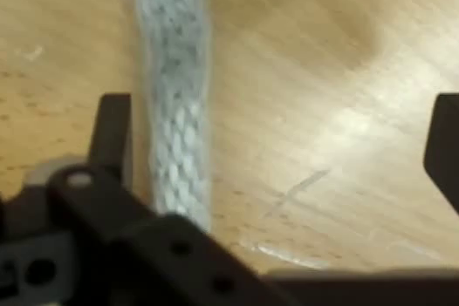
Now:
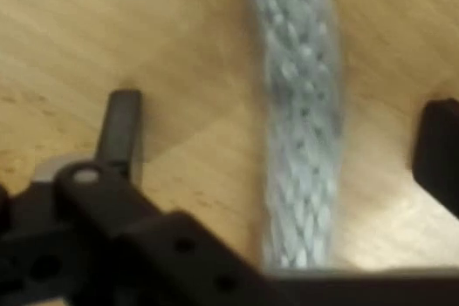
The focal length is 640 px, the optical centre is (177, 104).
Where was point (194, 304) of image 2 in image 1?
on the gripper
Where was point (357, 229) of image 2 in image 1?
[238, 143]
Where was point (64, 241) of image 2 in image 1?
on the gripper
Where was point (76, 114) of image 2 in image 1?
out of view
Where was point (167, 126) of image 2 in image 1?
[66, 57]
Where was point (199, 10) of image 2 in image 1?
out of view
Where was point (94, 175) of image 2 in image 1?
on the gripper
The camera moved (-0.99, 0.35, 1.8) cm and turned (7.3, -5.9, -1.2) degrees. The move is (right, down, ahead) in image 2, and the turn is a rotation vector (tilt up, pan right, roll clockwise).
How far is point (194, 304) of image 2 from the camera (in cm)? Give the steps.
In image 1: it moves with the camera, so can't triangulate
Estimated depth ~ 8.1 cm
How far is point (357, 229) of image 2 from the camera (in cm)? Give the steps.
In image 1: (238, 143)
Lens distortion: small
With the camera's turn undone = (238, 143) rotated by (-7.3, 5.9, 1.2) degrees = (305, 229)
Disparity in x = 305 - 357 = -52 px
Pixels from centre = 305 - 177 = 128 px
Depth = (focal length * move right - pixels from centre * move ahead) / disparity = (640 * (-0.99) - 128 * 1.8) / (-52) = (-633.6 - 230.4) / (-52) = -864 / (-52) = 16.6 cm
